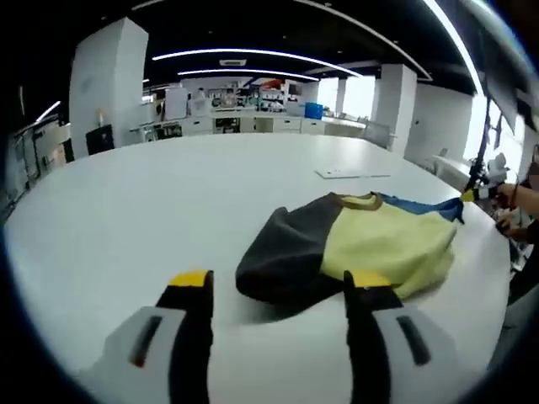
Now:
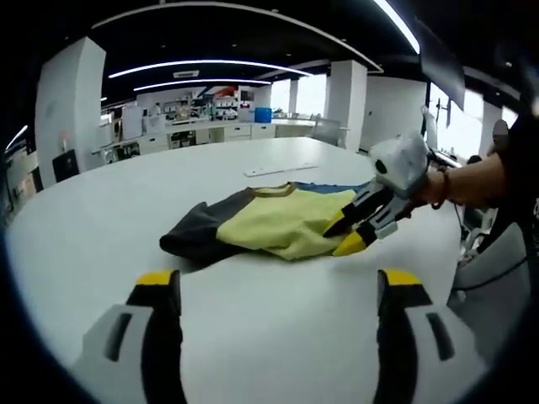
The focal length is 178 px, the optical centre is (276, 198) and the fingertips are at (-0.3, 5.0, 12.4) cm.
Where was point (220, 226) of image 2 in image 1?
[324, 249]
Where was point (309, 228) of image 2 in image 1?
[419, 259]
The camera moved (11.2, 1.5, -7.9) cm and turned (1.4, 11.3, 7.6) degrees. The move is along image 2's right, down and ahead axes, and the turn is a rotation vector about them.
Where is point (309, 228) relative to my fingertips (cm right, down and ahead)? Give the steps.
Match in image 1: (419, 259)
Lens distortion: too large to triangulate
Estimated depth: about 27.3 cm
Right of the camera: about 5.2 cm
Down from the camera: about 4.8 cm
Offset = (right, down, depth) - fingertips = (5.2, 4.8, 27.3) - (-0.3, 5.0, 12.4) = (5.5, -0.2, 14.9) cm
Would the fingertips close on that exact spot? no
